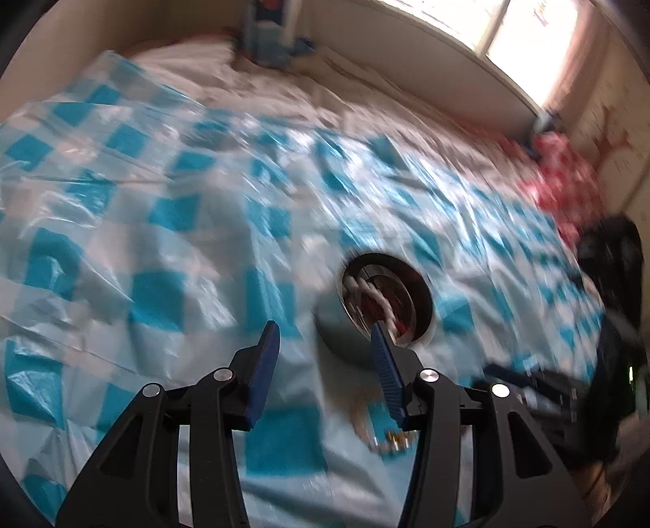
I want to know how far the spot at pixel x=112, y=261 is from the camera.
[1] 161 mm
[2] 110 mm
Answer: 1
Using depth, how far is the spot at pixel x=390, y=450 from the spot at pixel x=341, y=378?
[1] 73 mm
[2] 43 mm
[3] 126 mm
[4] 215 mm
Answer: 1
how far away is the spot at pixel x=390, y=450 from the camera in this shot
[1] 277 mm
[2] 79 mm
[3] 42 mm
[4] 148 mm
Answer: 4
